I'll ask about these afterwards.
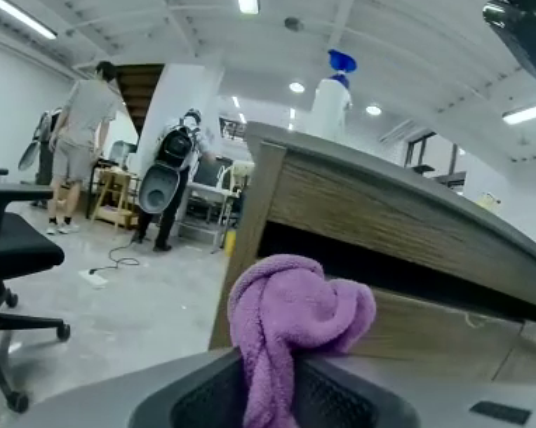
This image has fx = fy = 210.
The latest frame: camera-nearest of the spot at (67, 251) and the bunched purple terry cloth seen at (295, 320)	The bunched purple terry cloth seen at (295, 320)
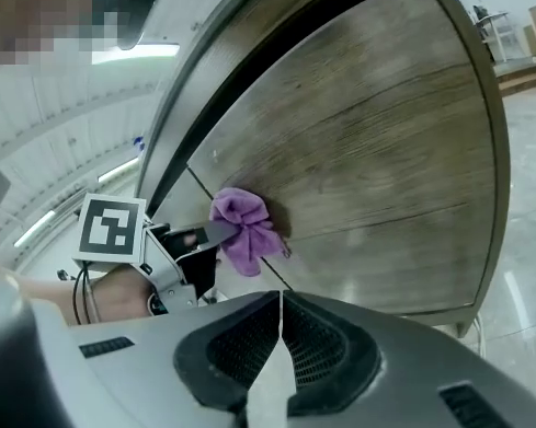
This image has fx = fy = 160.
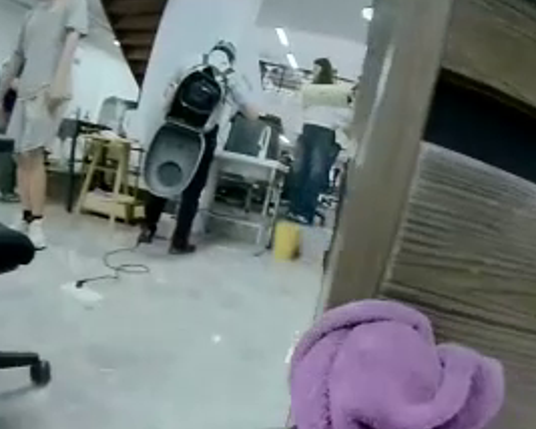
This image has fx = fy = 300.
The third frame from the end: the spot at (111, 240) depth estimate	186.2cm
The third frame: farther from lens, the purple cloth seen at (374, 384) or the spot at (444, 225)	The spot at (444, 225)
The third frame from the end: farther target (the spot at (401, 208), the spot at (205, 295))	The spot at (205, 295)
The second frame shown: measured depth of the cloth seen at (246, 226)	24.1cm
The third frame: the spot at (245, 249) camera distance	265.2cm
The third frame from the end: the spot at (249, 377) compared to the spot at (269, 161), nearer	The spot at (249, 377)
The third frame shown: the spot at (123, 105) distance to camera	419.3cm
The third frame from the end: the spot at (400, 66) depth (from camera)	219.6cm
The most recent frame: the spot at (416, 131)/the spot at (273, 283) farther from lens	The spot at (273, 283)
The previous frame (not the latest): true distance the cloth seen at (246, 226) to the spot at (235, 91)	17.5cm
